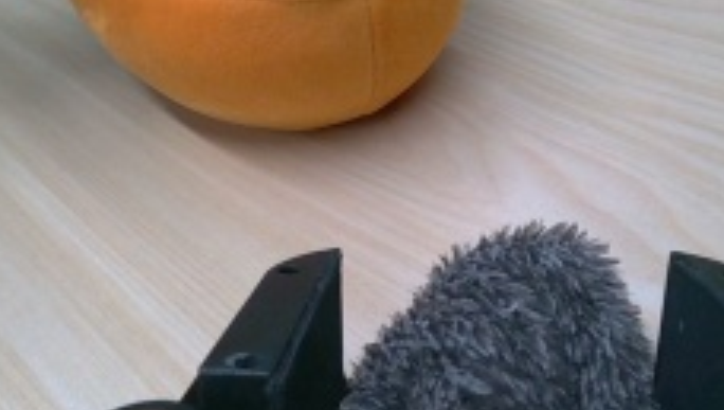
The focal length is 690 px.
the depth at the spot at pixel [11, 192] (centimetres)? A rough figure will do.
Approximately 26 centimetres
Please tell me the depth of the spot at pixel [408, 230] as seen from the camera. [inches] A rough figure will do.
Approximately 8 inches
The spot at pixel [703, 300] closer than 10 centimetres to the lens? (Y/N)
Y
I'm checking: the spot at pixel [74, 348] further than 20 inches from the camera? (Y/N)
N
